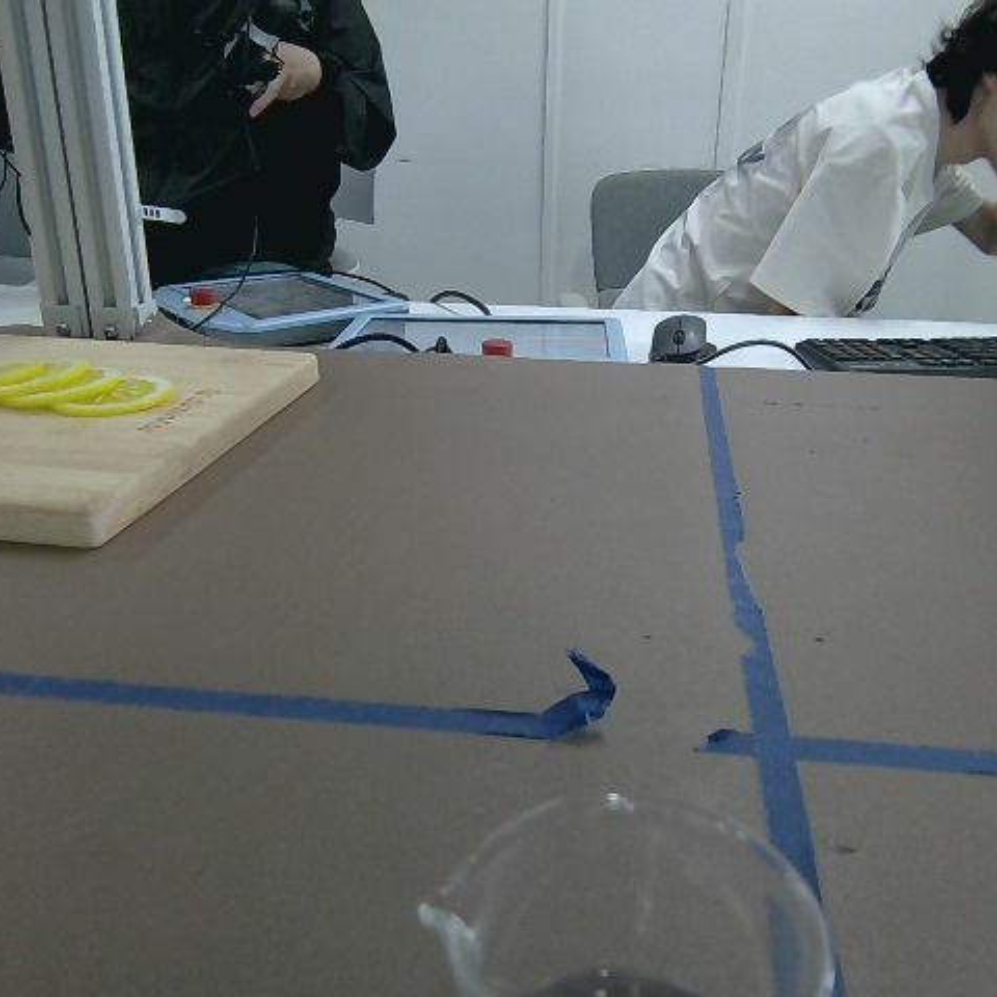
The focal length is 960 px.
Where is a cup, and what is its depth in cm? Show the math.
Location: (609, 894)
Opposite edges: (435, 895), (811, 895)
Span in the image = 811 - 435 = 376 px
True span ~ 8.1 cm
Depth = focal length * true span / span in the image = 960 * 8.1 / 376 = 20.7 cm
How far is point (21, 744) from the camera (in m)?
0.252
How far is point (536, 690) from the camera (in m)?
0.281
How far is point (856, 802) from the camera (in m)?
0.238
